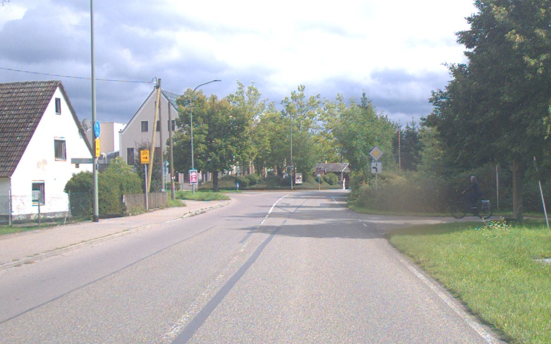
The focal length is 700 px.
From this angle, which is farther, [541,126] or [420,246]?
[541,126]

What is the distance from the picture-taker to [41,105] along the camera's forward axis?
40033mm

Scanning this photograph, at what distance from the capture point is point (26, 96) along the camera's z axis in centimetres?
4092

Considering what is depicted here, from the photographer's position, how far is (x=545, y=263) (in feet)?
37.5

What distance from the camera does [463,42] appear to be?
22.6 m

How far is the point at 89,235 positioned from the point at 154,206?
17.5 meters

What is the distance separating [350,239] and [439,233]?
8.28ft

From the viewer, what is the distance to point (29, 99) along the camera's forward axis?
40570mm

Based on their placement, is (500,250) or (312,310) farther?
(500,250)

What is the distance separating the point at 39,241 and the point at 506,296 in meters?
12.3

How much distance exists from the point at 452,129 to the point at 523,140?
300 centimetres

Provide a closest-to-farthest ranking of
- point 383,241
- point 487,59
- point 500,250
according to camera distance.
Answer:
point 500,250, point 383,241, point 487,59

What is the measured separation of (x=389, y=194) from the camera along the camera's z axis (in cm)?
3646

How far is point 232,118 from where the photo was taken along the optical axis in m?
79.6

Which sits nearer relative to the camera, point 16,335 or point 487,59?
point 16,335

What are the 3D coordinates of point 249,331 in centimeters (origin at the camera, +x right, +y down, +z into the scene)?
(-28, 161, 741)

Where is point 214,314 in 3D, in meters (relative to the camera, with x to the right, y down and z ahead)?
(-0.73, 1.63, 8.41)

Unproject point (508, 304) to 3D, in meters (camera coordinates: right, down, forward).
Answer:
(2.83, 1.54, 8.26)

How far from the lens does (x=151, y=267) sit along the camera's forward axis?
43.7ft

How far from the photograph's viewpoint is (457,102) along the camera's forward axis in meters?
23.6

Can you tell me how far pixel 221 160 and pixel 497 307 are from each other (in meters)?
72.3

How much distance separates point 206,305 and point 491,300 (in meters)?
3.61

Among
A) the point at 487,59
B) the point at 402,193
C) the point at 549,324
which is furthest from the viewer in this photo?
the point at 402,193
